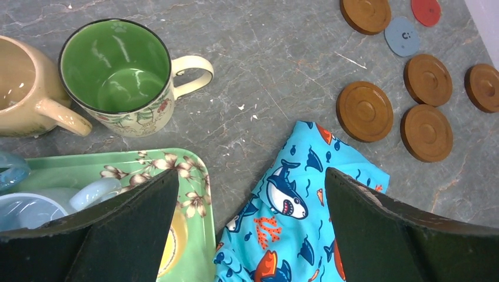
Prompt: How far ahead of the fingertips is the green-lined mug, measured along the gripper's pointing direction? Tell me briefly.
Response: I'd say 19.5 centimetres.

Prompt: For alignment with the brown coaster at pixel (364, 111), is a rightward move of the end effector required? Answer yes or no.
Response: Yes.

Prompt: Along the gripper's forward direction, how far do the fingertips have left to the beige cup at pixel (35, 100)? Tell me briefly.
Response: I'd say 10.8 centimetres.

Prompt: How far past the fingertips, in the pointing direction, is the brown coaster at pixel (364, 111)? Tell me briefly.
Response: 23.8 centimetres along the approach axis.

